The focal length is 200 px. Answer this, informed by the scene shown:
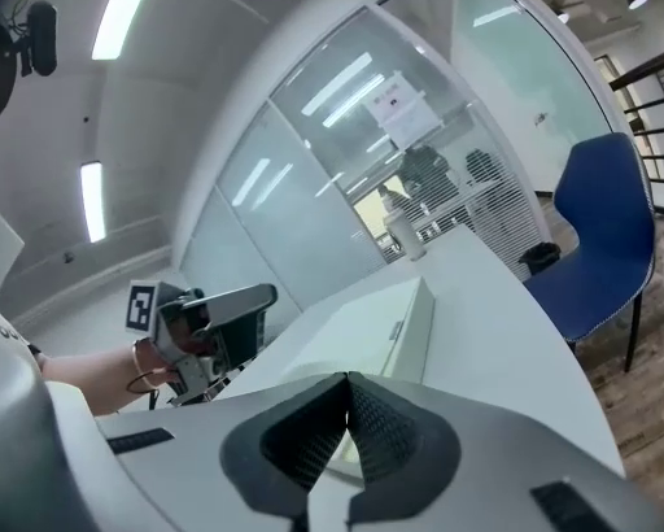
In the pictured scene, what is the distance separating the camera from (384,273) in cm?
79.8

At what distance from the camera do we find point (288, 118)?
4.425ft

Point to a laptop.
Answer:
(374, 325)

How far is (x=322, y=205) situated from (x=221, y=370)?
1.42m

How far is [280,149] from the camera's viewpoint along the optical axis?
1.48m

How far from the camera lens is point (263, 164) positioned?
159.7cm

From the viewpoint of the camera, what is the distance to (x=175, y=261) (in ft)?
10.04

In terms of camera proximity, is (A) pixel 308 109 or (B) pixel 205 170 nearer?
(A) pixel 308 109

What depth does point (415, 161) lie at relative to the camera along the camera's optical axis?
1.10 metres

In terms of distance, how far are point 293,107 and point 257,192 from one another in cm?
79.8

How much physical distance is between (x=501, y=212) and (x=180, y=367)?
1.51 meters

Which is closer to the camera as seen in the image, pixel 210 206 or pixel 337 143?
pixel 337 143

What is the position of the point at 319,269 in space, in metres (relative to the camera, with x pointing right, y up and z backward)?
(-0.108, -0.028, -1.725)

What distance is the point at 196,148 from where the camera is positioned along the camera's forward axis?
1.90 meters

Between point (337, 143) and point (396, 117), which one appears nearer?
point (396, 117)

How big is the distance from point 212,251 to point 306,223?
157.9cm

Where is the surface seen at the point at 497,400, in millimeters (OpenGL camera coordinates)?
(139, -114, -113)

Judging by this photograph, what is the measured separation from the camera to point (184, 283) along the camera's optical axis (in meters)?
3.17
